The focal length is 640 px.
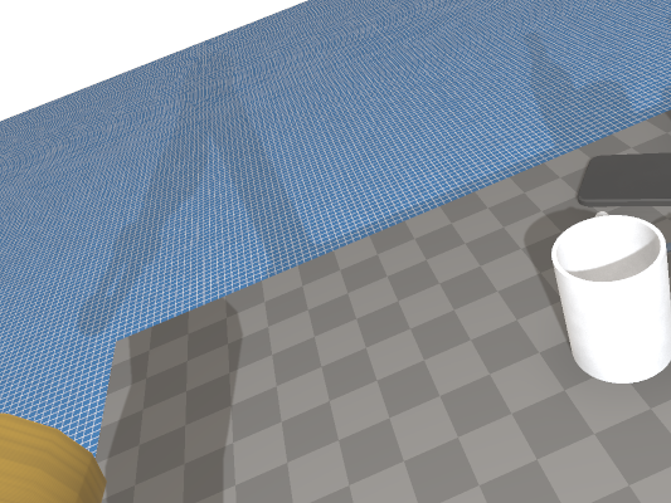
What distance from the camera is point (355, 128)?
8.311 ft

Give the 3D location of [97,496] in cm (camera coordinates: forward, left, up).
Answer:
(29.1, 10.1, -10.5)

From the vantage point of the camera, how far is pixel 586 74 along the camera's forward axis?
2.217m

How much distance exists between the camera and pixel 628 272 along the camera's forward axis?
0.422m

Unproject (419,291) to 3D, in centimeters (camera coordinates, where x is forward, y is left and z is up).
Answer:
(55.1, -7.3, -3.4)

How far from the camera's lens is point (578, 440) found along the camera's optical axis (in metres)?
0.385

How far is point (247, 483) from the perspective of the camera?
0.458 m

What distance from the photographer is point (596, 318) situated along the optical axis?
1.238 ft

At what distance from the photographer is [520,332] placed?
0.471 metres

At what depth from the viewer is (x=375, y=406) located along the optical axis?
46.8cm
